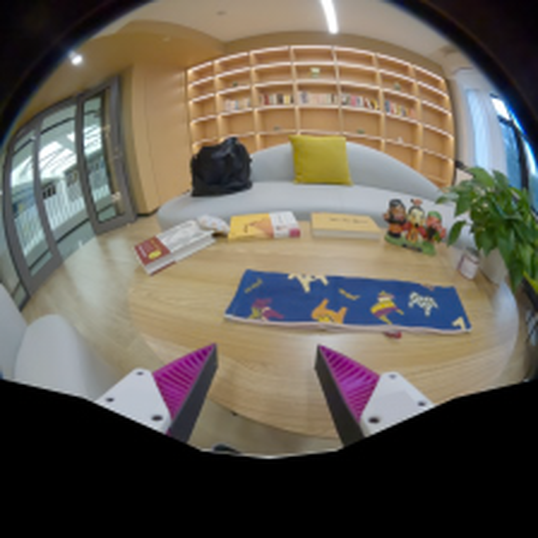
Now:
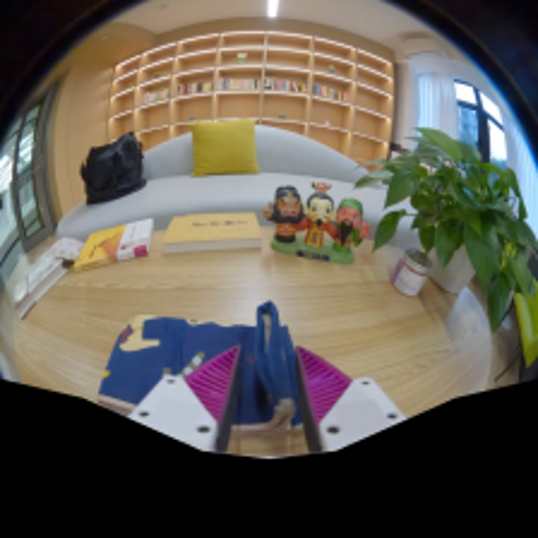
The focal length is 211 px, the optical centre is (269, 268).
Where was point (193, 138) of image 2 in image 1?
[293, 148]
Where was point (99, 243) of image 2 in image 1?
[249, 223]
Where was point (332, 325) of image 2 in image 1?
[428, 285]
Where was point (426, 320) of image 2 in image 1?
[477, 294]
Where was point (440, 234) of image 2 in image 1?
[484, 236]
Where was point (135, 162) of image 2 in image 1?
[244, 164]
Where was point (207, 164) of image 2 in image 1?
[308, 174]
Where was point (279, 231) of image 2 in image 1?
[392, 229]
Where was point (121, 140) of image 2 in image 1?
[227, 143]
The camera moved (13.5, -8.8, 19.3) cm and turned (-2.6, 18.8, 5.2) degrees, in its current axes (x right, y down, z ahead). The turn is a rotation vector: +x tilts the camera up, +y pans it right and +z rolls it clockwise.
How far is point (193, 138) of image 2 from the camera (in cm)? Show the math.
Match in image 1: (293, 148)
Lens distortion: too large to triangulate
Depth by eye: about 103.3 cm
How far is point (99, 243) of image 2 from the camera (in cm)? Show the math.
Match in image 1: (249, 223)
Lens distortion: too large to triangulate
Depth by eye: about 37.5 cm
